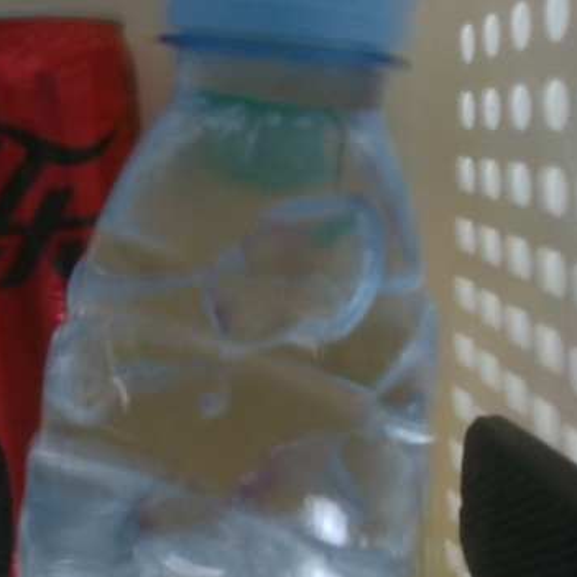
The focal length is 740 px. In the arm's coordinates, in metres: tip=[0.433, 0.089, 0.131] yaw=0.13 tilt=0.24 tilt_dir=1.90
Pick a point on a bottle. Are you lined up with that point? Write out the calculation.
Bottle: at (227, 457)
Where the gripper would land: (254, 355)
Error right in the picture ≈ -0.008 m
Error up in the picture ≈ -0.023 m
Picture right, in the arm's axes = (cos(yaw), sin(yaw)) = (cos(0.13), sin(0.13)) = (0.992, 0.130)
Picture up, in the arm's axes = (-sin(yaw), cos(yaw)) = (-0.130, 0.992)
Move = error right × picture right + error up × picture up = -0.008 × (0.992, 0.130) + (-0.023) × (-0.130, 0.992) = (-0.005, -0.024) m
Goal = tip + move = (0.433, 0.089) + (-0.005, -0.024) = (0.428, 0.065) m
Length of the move = √((-0.005)² + (-0.024)²) = 0.025 m
Lined up (within 0.02 m)? 0.025 ≥ 0.02, so no
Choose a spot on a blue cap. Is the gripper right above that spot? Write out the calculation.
Blue cap: at (377, 30)
Where the gripper would land: (254, 355)
Error right in the picture ≈ 0.039 m
Error up in the picture ≈ 0.087 m
Picture right, in the arm's axes = (cos(yaw), sin(yaw)) = (cos(0.13), sin(0.13)) = (0.992, 0.130)
Picture up, in the arm's axes = (-sin(yaw), cos(yaw)) = (-0.130, 0.992)
Move = error right × picture right + error up × picture up = 0.039 × (0.992, 0.130) + 0.087 × (-0.130, 0.992) = (0.027, 0.091) m
Goal = tip + move = (0.433, 0.089) + (0.027, 0.091) = (0.460, 0.180) m
Length of the move = √(0.027² + 0.091²) = 0.095 m
Lined up (within 0.02 m)? 0.095 ≥ 0.02, so no
